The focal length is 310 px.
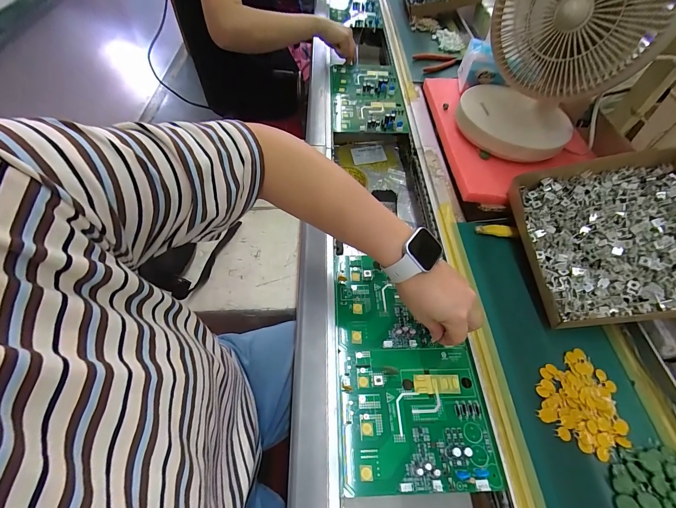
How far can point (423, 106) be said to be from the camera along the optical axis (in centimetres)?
66.3

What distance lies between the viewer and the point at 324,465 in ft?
0.988

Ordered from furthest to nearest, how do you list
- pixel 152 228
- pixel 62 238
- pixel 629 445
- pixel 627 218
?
pixel 627 218 → pixel 629 445 → pixel 152 228 → pixel 62 238

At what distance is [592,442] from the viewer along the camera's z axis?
322 millimetres

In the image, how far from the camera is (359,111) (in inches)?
26.10

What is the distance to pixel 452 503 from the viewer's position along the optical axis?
14.56 inches

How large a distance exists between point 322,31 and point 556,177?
56.3 centimetres

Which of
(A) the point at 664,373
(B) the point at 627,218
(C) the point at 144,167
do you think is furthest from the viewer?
(B) the point at 627,218

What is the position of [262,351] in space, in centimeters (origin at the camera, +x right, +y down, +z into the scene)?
(-12.6, 16.2, 51.7)

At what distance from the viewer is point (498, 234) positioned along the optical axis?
1.549ft

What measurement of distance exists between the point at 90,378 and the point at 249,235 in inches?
22.58

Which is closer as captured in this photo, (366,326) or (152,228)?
(152,228)

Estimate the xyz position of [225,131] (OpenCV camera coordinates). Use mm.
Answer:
(-109, -118, 300)

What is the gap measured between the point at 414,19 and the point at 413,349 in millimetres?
934

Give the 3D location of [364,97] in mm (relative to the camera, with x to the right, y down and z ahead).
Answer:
(59, -345, 685)

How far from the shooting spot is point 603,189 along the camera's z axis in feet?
1.449

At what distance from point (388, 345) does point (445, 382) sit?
2.97 inches

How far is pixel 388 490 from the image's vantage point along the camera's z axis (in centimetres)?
30.2

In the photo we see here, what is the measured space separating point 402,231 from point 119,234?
0.239 m

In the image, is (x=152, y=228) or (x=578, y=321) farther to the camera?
(x=578, y=321)

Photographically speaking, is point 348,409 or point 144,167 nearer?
point 144,167

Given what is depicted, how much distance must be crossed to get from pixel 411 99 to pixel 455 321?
55.2cm

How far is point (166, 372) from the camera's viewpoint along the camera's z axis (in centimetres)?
24.1
